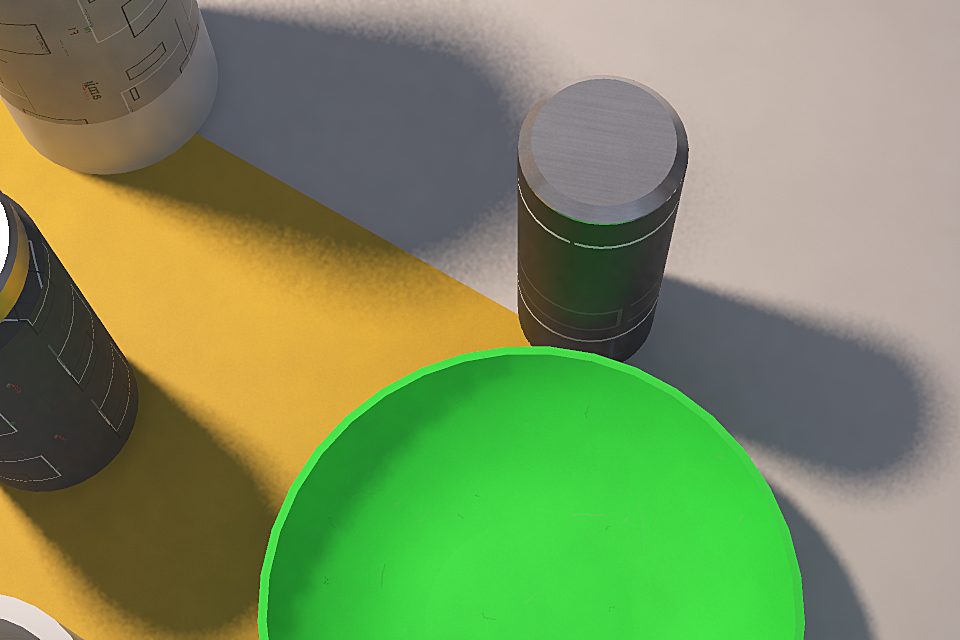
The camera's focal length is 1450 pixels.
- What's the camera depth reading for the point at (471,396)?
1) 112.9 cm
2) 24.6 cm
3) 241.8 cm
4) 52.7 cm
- 4)
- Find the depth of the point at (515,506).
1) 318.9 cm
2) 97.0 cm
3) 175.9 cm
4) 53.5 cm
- 4)
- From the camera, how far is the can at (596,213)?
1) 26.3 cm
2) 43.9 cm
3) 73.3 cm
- 2)
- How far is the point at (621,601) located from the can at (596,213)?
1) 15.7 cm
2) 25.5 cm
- 1)
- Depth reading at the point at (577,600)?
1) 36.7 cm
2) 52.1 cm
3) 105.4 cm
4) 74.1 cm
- 2)
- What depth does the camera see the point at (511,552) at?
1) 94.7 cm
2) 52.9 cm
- 2)
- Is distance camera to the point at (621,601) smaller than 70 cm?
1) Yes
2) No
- 1)
